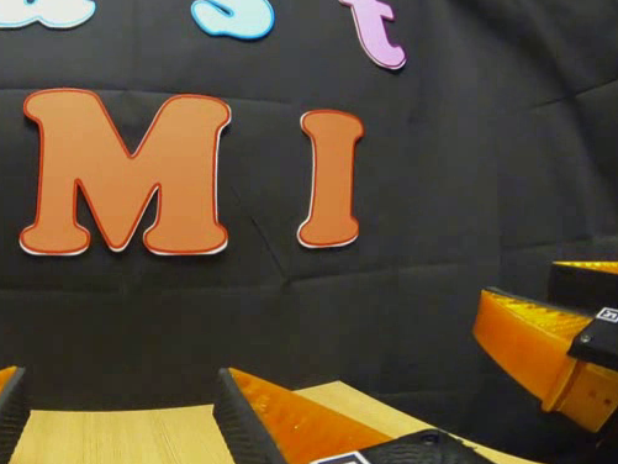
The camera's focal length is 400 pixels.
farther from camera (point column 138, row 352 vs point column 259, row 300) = point column 259, row 300
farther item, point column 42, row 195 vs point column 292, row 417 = point column 42, row 195
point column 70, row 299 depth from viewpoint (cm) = 55.8
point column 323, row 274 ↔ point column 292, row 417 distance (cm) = 69.5
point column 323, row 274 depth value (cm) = 80.9
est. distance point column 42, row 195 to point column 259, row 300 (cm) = 44.7
